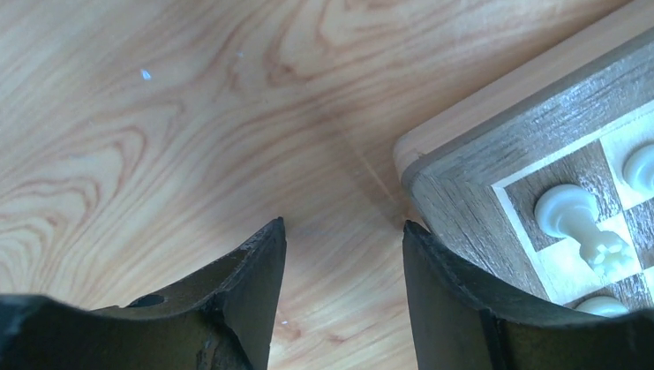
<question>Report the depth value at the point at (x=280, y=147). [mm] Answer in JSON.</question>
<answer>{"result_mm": 137}</answer>
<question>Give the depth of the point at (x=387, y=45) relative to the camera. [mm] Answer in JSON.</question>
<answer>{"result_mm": 120}</answer>
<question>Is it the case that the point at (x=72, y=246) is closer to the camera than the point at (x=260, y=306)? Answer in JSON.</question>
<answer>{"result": false}</answer>
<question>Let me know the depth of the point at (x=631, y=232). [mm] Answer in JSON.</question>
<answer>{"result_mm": 122}</answer>
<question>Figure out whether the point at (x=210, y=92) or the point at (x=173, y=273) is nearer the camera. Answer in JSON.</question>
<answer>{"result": "point at (x=210, y=92)"}</answer>
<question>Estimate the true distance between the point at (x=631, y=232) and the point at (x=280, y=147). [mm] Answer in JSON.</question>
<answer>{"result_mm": 124}</answer>
